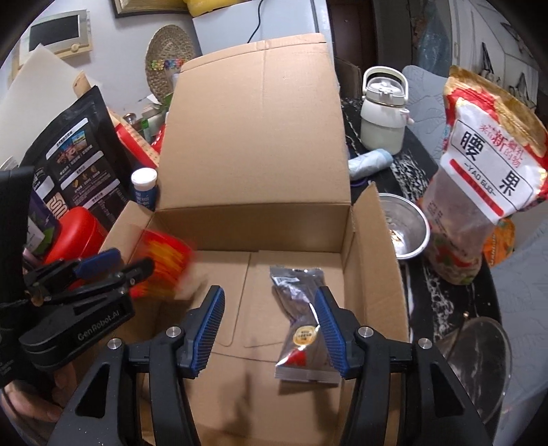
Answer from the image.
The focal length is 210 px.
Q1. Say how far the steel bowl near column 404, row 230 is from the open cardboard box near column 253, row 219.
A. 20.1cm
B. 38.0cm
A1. A

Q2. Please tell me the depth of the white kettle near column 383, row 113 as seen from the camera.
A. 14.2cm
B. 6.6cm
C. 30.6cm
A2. C

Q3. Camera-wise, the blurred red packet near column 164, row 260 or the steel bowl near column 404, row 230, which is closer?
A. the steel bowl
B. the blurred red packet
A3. B

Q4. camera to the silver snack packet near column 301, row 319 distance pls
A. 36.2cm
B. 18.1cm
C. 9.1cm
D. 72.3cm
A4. B

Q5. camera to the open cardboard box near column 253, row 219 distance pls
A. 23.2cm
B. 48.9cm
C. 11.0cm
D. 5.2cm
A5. A

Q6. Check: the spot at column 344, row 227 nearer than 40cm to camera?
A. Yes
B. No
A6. A

